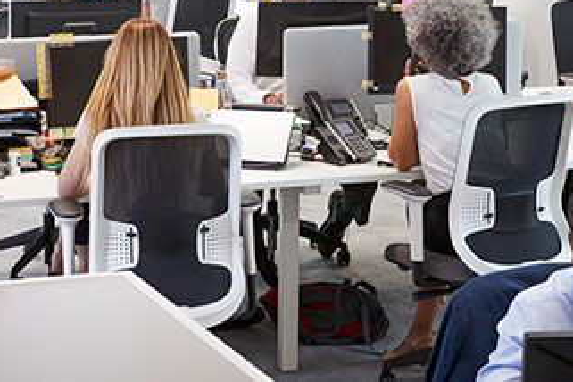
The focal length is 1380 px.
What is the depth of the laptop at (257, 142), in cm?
484.4
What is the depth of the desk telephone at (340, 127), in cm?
498.0
